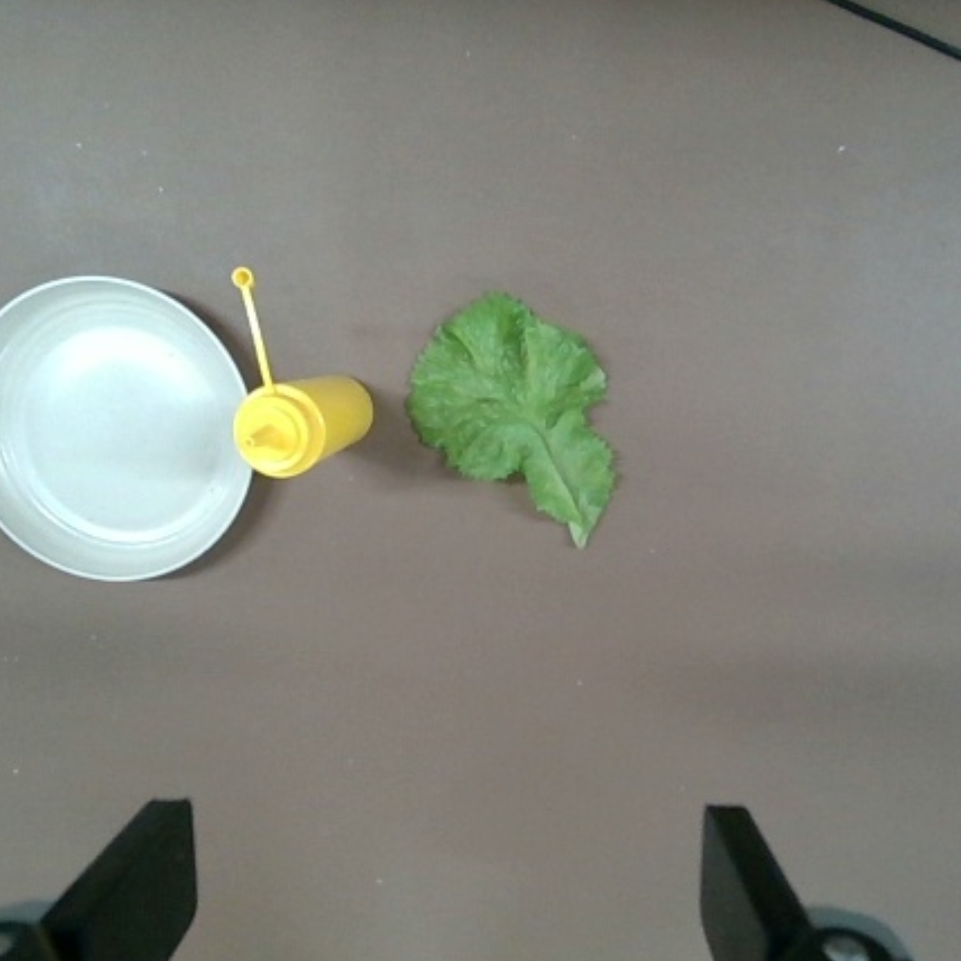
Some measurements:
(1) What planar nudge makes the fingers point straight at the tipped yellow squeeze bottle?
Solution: left 0.089 m; up 0.070 m
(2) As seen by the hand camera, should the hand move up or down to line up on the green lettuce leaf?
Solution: up
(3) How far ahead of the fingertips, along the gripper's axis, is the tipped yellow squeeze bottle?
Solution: 0.276 m
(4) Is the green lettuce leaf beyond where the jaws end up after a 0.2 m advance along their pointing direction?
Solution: yep
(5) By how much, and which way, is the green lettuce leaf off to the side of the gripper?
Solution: right 0.016 m
